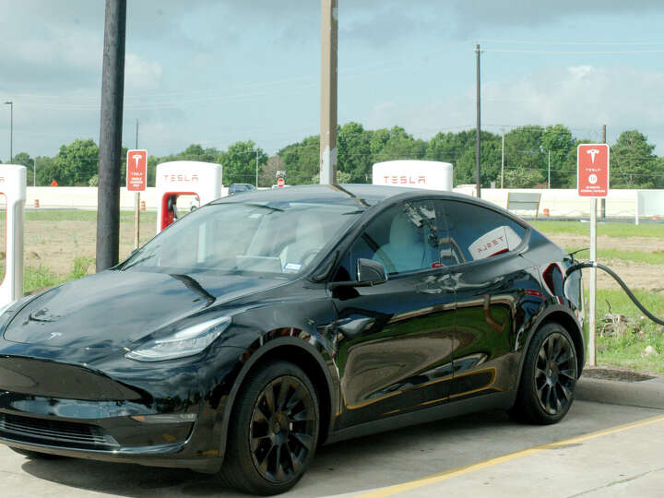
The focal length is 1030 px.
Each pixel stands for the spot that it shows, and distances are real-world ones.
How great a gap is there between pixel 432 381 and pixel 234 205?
70.2 inches

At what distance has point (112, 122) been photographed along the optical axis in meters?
11.5

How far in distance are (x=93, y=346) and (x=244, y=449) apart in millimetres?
910

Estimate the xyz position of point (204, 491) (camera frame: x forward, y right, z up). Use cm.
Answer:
(548, -68, -129)

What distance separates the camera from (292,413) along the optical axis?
5434 millimetres

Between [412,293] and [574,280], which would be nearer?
[412,293]

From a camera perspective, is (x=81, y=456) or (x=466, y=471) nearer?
(x=81, y=456)

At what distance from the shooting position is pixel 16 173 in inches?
505

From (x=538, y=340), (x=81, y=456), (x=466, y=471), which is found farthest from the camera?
(x=538, y=340)

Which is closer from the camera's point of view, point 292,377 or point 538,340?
point 292,377

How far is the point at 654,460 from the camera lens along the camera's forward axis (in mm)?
6274

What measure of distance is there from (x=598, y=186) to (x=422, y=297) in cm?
421

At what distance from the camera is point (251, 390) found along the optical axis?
16.9ft

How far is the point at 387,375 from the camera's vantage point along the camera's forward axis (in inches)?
237

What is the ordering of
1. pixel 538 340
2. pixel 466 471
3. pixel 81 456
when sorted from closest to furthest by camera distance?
1. pixel 81 456
2. pixel 466 471
3. pixel 538 340

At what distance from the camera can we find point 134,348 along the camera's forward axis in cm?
510

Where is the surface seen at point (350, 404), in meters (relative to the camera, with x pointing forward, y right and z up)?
(5.78, 0.11, -0.87)

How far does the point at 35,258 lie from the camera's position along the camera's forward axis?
2805 cm

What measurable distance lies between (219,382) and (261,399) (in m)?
0.32

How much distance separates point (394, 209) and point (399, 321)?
2.70ft

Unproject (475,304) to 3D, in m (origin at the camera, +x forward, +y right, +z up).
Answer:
(6.66, 0.93, -0.36)

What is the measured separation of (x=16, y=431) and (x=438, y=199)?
3.15 m

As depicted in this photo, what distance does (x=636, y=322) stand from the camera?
47.1 ft
